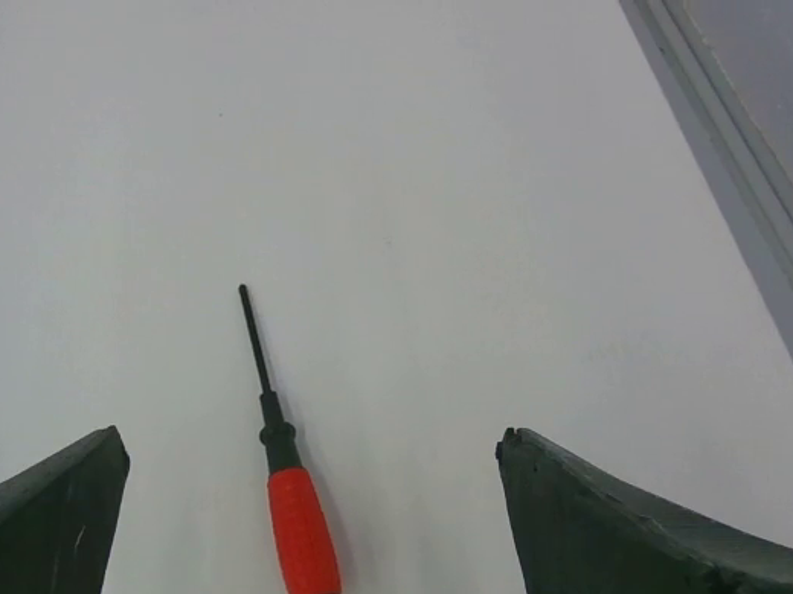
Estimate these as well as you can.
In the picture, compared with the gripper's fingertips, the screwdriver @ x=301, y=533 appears lower.
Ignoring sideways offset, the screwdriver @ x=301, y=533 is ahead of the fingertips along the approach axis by 34mm.
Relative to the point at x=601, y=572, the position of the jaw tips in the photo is higher.
